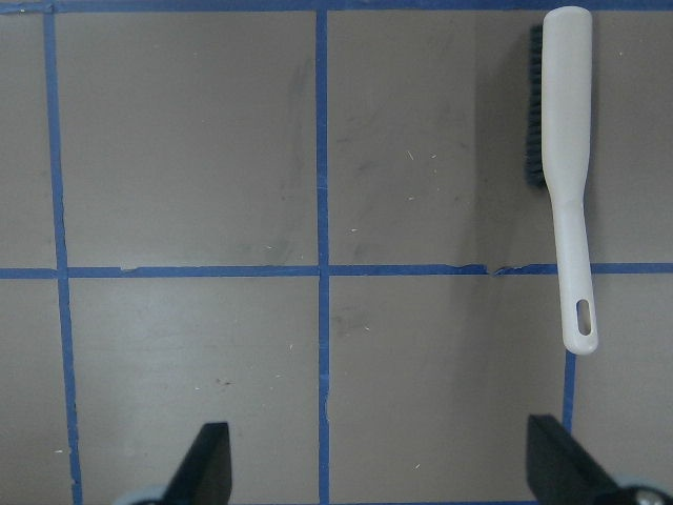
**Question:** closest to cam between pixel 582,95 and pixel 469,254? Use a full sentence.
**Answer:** Comparing pixel 582,95 with pixel 469,254, the nearer to the camera is pixel 582,95.

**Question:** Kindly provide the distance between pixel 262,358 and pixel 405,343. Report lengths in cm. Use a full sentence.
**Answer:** The Euclidean distance from pixel 262,358 to pixel 405,343 measures 13.7 cm.

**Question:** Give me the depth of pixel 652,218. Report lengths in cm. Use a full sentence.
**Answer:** As far as I can tell, pixel 652,218 is 45.4 cm from the camera.

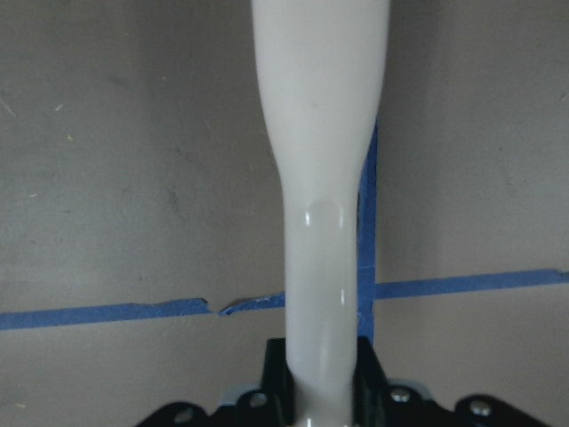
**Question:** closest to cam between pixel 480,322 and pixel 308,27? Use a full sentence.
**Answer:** Comparing pixel 480,322 with pixel 308,27, the nearer to the camera is pixel 308,27.

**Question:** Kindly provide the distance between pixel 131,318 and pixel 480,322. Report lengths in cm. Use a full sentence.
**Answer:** The Euclidean distance from pixel 131,318 to pixel 480,322 measures 19.1 cm.

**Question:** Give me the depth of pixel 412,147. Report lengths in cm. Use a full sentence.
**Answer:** As far as I can tell, pixel 412,147 is 19.3 cm from the camera.

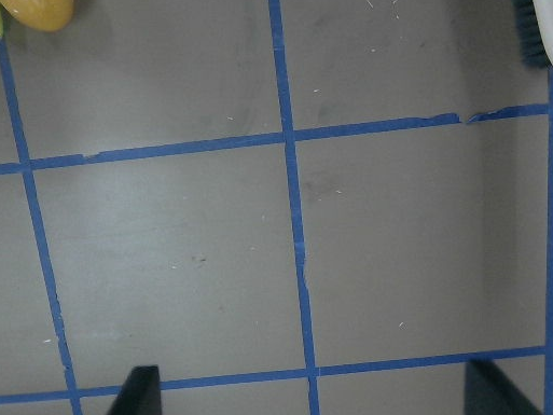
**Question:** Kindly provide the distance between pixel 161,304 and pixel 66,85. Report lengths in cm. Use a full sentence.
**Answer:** The Euclidean distance from pixel 161,304 to pixel 66,85 measures 22.3 cm.

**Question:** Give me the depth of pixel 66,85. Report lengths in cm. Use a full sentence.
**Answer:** As far as I can tell, pixel 66,85 is 44.1 cm from the camera.

